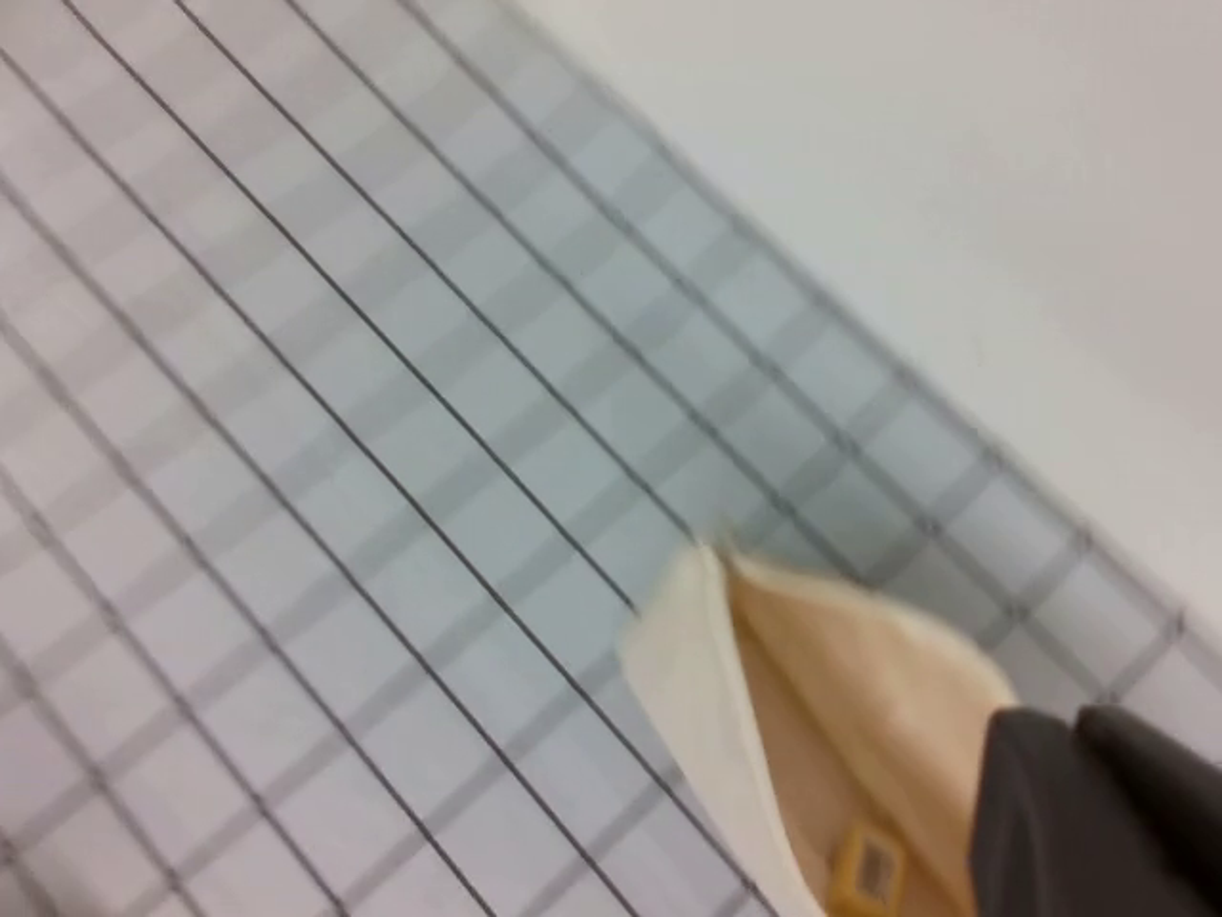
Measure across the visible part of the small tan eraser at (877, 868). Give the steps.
Actual size ~ 2.7 cm
Opposite edges: (833, 868), (905, 868)
Size in the image = 905 - 833 = 72 px
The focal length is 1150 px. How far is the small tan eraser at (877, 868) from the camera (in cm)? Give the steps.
Distance from the camera = focal length * actual size / size in the image = 1150 * 2.7 / 72 = 43.1 cm
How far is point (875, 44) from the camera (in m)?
0.428
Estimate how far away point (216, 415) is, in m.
0.505
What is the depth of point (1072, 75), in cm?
37.1
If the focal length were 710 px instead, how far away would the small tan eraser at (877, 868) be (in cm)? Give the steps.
Distance from the camera = focal length * actual size / size in the image = 710 * 2.7 / 72 = 26.6 cm
